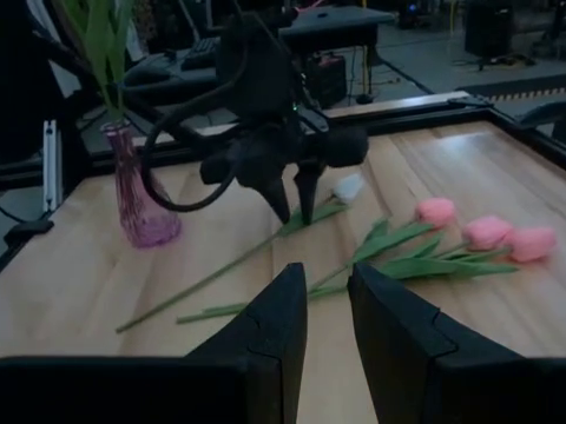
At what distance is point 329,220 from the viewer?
458 mm

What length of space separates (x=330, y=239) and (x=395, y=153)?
0.232 metres

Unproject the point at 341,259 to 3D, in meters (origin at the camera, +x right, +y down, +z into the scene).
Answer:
(0.061, 0.050, 0.396)

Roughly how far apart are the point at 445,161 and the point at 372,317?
1.659 ft

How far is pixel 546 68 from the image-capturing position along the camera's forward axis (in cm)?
343.3

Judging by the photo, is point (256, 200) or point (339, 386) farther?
point (256, 200)

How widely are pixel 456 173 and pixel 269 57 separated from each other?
323 millimetres

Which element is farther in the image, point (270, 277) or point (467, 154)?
point (467, 154)

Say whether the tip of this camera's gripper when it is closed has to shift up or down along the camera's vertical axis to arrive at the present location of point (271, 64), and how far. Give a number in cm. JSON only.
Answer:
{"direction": "up", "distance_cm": 14.2}

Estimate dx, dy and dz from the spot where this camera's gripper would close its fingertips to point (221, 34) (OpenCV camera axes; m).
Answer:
(-0.064, -0.163, 0.202)

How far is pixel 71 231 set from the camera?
0.523 metres

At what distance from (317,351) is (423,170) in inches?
12.90

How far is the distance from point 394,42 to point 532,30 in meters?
1.642

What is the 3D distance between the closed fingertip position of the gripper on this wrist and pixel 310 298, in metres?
0.252

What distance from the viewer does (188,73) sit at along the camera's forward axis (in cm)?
101.6

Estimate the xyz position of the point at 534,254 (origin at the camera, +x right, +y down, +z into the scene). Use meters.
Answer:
(0.235, 0.040, 0.347)

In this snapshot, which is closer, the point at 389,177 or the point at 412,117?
the point at 389,177

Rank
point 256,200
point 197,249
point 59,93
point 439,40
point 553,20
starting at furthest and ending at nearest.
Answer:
point 439,40
point 553,20
point 59,93
point 256,200
point 197,249

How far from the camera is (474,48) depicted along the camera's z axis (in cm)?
409.8

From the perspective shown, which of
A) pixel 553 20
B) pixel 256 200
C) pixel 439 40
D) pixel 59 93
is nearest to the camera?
pixel 256 200

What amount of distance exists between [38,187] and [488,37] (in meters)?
4.554

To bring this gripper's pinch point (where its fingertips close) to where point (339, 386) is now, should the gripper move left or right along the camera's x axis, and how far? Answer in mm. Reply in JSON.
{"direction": "right", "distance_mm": 27}

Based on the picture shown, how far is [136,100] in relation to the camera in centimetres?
62.2

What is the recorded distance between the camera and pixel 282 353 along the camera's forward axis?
0.204ft

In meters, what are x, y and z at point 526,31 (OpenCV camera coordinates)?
(2.738, -2.035, 4.181)

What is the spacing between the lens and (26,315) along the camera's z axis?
1.288 ft

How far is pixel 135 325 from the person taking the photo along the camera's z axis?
0.359 metres
